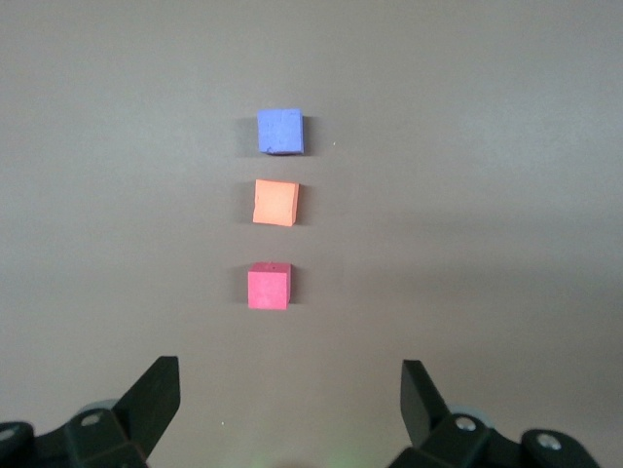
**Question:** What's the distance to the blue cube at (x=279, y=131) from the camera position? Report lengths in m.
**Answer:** 0.540

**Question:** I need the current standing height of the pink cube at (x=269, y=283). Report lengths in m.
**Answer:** 0.053

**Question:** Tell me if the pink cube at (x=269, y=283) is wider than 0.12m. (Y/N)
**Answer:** N

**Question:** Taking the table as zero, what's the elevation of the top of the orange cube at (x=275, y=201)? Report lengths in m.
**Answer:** 0.060

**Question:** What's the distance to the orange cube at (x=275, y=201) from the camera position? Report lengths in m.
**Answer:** 0.554

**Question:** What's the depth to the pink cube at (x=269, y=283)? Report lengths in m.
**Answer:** 0.582

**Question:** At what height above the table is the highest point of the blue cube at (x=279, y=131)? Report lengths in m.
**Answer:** 0.057

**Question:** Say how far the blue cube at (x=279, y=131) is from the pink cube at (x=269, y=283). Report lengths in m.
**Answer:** 0.227

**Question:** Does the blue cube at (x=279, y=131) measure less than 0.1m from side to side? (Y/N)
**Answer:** Y

